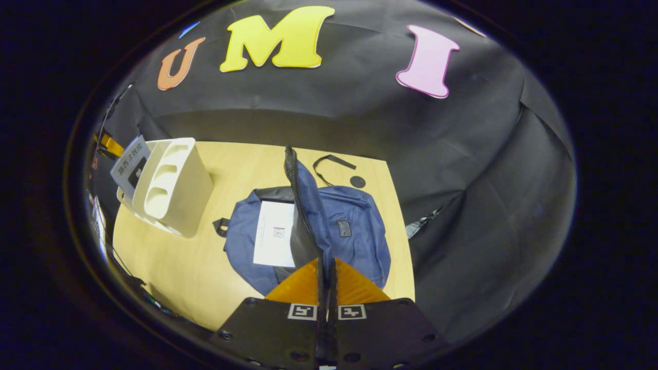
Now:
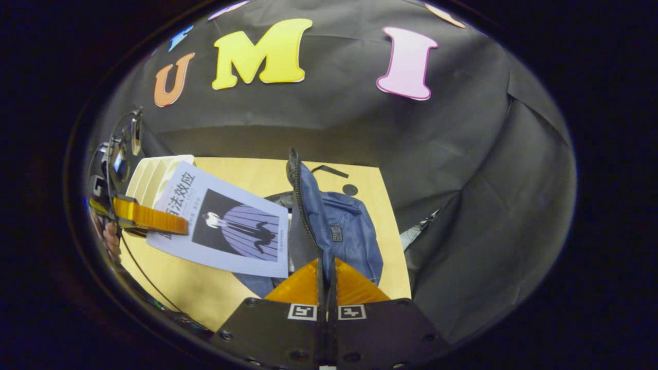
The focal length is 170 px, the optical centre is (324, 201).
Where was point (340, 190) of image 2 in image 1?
[347, 182]
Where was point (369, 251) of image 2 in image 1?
[378, 246]
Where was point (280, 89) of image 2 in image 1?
[293, 73]
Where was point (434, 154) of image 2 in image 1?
[443, 153]
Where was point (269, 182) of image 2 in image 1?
[272, 172]
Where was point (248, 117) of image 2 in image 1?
[255, 101]
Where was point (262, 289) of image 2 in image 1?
[264, 285]
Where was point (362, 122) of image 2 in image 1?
[376, 114]
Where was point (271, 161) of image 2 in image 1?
[276, 148]
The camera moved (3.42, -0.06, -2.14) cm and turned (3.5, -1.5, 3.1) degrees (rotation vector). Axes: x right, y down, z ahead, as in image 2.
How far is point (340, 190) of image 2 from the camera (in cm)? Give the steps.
Match in image 1: (347, 182)
Lens distortion: small
Without the rotation = (347, 182) rotated by (-3.5, 1.5, -3.1) degrees = (351, 191)
Disparity in x = 351 - 340 = 11 px
Pixels from centre = 351 - 324 = 27 px
Depth = (focal length × move right - pixels from centre × move ahead) / disparity = (170 × 3.42 - 27 × (-2.14)) / 11 = (581.4 - (-57.78)) / 11 = 639.18 / 11 = 58.1 cm
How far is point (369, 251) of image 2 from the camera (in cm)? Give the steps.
Match in image 1: (378, 246)
Lens distortion: too large to triangulate
Depth by eye ≈ 38.7 cm
